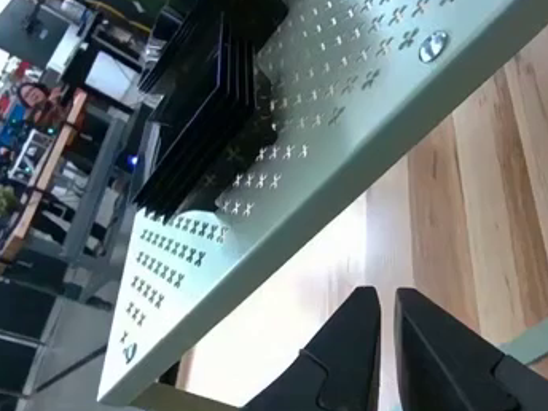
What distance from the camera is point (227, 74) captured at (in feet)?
0.65

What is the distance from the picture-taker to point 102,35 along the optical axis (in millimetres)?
4527

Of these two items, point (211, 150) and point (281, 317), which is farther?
point (281, 317)

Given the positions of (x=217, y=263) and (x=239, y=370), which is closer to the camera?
(x=217, y=263)

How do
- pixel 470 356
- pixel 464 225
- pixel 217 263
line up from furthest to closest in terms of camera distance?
pixel 464 225
pixel 217 263
pixel 470 356

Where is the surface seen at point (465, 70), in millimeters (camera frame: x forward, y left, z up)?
(136, -52, 37)

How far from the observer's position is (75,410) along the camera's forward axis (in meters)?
3.50

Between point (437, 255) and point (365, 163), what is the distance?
19.6 centimetres

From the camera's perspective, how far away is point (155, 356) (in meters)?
0.21

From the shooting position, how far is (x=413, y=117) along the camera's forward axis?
0.477ft

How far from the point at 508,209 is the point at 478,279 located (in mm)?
47

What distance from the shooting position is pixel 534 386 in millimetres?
61

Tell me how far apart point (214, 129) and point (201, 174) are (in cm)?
1.9

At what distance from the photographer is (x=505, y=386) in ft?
0.20

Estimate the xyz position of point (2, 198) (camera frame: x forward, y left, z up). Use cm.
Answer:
(370.0, 178.5, 4.1)

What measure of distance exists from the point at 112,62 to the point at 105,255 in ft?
5.75

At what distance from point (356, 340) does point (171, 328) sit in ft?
0.47

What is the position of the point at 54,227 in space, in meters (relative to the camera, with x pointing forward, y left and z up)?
(3.733, 1.469, -0.152)

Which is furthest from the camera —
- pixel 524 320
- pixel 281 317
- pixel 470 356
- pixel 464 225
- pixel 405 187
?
pixel 281 317

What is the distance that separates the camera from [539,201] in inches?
10.99

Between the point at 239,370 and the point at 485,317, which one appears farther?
the point at 239,370

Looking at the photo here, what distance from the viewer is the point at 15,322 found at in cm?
410.7

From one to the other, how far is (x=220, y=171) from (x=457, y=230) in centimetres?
18.4
